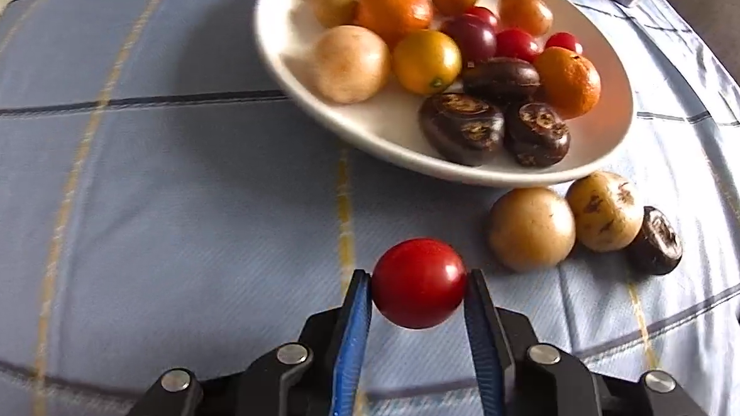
If you read the image row by row starting at the top edge, which of the red tomato seen at (x=420, y=278) or the dark chestnut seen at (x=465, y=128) comes up first?
1. the dark chestnut 2. the red tomato
-> 1. the dark chestnut
Suppose a leash fixed at the camera lets a toy go as far as the red tomato seen at (x=420, y=278) at most. Could the toy get to the dark chestnut?
1. yes 2. no
-> 2. no
Would the red tomato seen at (x=420, y=278) need a longer hook than the dark chestnut to pull it in to the camera?
1. yes 2. no
-> 2. no
